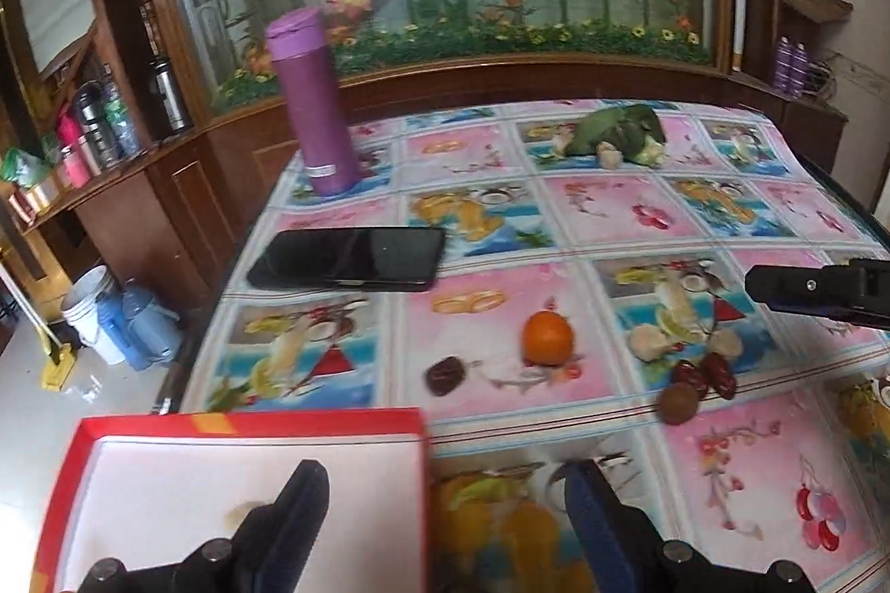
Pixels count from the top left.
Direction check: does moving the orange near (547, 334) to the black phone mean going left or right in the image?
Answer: Left.
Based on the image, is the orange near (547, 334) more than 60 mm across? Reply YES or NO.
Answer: NO.
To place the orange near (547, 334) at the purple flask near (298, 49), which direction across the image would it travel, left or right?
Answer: Left.
